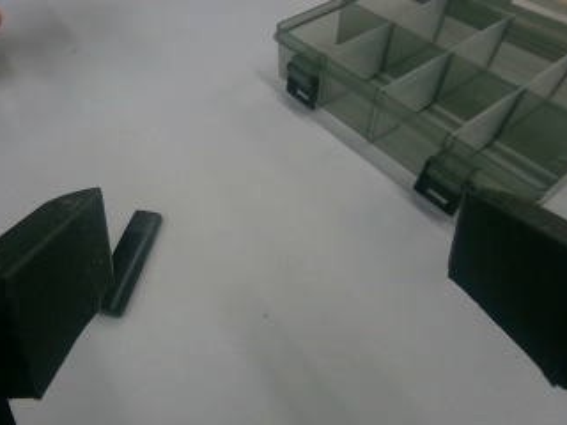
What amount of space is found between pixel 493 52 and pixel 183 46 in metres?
0.243

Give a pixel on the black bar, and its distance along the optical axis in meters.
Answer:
(133, 259), 0.195 meters

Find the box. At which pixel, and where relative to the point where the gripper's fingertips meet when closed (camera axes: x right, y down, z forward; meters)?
[463,98], offset (0.116, -0.081, 0.146)

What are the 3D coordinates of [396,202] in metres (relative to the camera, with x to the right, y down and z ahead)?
(0.064, -0.006, 0.229)

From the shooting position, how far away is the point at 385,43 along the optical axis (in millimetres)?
279

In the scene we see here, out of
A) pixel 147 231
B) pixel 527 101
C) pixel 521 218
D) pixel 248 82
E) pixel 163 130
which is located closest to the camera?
pixel 521 218

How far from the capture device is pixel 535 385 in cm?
17.2

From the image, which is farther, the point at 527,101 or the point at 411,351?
the point at 527,101

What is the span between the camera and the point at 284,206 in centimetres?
22.7

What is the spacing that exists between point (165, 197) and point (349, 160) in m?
0.117

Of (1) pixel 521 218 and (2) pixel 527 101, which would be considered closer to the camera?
(1) pixel 521 218

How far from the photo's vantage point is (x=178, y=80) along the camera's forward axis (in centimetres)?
29.9

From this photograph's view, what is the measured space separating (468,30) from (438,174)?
15.6 cm

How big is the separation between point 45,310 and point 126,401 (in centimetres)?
12.1

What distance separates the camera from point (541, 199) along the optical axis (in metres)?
0.185

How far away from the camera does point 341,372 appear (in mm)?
173

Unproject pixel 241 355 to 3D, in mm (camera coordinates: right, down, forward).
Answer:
(-19, 66, 176)

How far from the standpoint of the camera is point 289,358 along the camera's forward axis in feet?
0.577

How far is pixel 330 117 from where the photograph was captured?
10.74 inches
